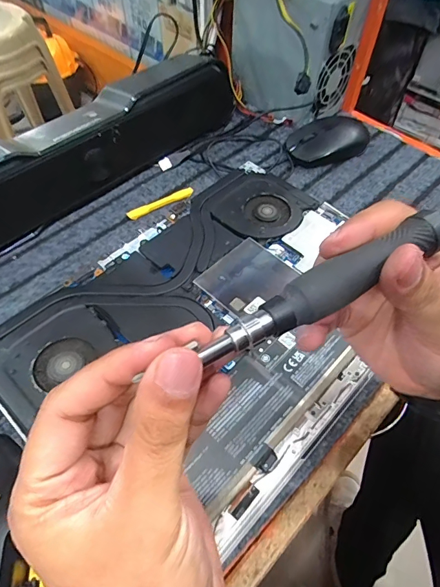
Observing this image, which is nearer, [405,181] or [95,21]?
[405,181]

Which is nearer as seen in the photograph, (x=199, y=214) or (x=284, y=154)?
(x=199, y=214)

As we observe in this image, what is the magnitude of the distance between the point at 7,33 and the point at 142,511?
1607 millimetres

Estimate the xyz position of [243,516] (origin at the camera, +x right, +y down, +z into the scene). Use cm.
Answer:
(1.6, 15.1, 27.3)

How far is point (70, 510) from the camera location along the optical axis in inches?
5.74

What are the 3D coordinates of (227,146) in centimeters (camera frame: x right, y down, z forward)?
(1.0, -18.8, 52.5)

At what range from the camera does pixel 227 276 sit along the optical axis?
0.377 metres

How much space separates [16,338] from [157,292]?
0.120 metres

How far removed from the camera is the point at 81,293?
0.365 m

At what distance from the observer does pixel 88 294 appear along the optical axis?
363mm

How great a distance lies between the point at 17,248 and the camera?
0.421 metres

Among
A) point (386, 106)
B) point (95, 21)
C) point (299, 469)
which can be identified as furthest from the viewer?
point (95, 21)

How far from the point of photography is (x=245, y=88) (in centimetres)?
57.2

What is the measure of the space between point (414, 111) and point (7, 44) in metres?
1.252

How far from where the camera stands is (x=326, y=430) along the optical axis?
12.34 inches

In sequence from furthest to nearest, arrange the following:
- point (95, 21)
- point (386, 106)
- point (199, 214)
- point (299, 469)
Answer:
1. point (95, 21)
2. point (386, 106)
3. point (199, 214)
4. point (299, 469)

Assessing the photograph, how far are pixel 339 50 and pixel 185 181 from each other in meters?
0.234

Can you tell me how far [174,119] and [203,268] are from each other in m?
0.279

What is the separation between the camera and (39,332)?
1.108 feet

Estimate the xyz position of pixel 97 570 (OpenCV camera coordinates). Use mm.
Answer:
(-42, 95, 138)

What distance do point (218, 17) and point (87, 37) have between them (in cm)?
151.1

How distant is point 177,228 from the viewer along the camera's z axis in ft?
1.353

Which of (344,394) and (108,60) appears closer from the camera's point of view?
(344,394)
